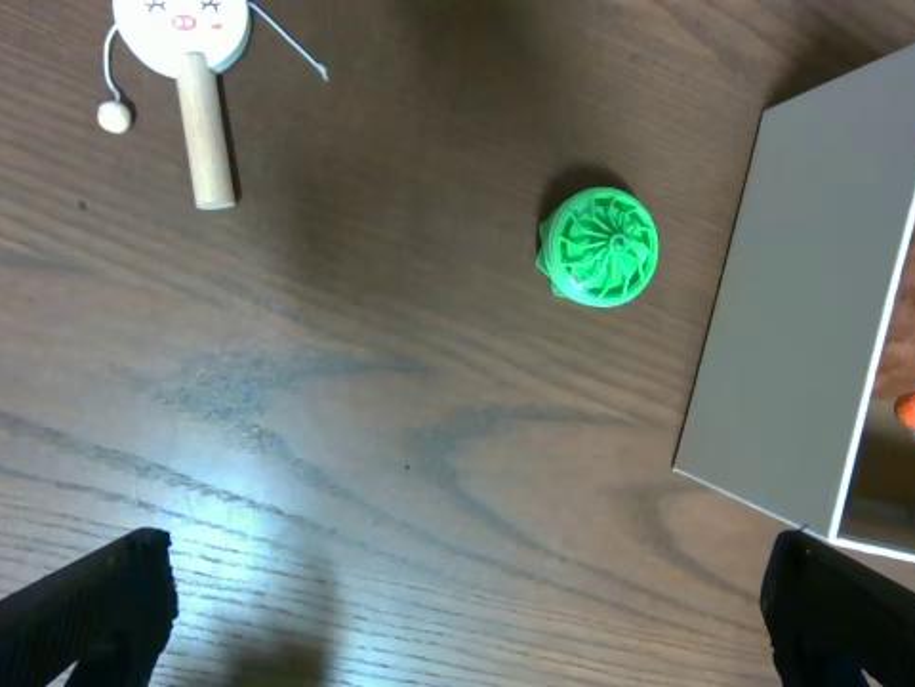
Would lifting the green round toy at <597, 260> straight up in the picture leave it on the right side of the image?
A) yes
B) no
A
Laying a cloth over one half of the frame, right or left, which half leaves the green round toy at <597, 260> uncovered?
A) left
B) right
A
